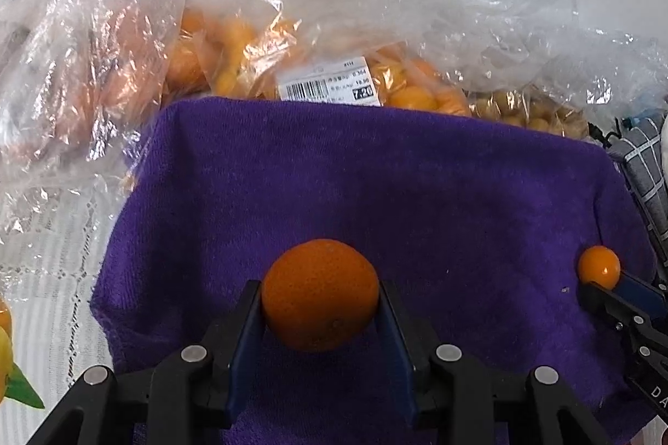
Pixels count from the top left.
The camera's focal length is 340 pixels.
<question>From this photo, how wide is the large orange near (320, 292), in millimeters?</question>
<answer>I'd say 40 millimeters.</answer>
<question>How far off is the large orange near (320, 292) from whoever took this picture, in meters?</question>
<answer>Approximately 0.102 meters.</answer>
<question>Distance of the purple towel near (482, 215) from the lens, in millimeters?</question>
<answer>186 millimeters, roughly.</answer>
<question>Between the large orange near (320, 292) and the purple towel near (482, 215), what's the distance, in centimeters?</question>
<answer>Close to 13.0 centimeters.</answer>
